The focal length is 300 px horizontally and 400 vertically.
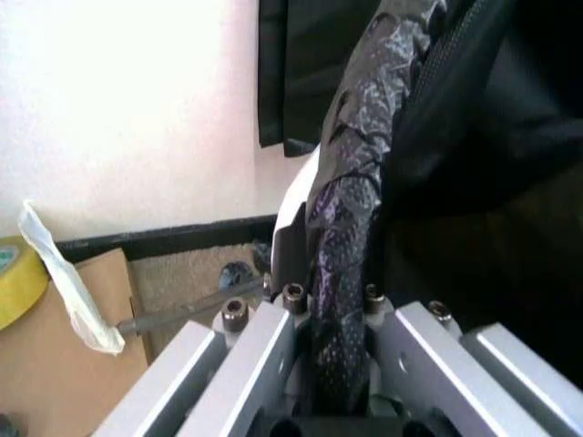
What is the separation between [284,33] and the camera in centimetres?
30.9

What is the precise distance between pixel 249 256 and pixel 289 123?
0.238 meters

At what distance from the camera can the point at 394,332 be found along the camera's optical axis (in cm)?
8.2

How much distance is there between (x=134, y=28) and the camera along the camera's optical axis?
0.967 feet

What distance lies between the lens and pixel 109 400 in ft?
1.171

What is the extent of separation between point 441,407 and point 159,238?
49.2cm

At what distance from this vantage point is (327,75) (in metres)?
0.344

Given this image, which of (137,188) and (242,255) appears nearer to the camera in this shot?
(137,188)

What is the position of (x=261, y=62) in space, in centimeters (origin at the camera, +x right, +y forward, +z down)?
(-3.1, 32.7, -13.3)

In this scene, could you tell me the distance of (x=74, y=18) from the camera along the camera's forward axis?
10.89 inches

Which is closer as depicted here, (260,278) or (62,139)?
(62,139)

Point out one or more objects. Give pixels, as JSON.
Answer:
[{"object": "garbage bag", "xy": [352, 209]}]

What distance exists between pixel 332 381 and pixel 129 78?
0.341 m

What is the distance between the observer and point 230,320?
8.9cm

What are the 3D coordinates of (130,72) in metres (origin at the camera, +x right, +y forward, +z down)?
(-0.174, 0.319, -0.123)

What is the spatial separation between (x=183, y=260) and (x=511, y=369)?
1.672ft

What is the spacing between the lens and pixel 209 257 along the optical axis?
53.0 cm

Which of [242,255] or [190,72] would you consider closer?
[190,72]
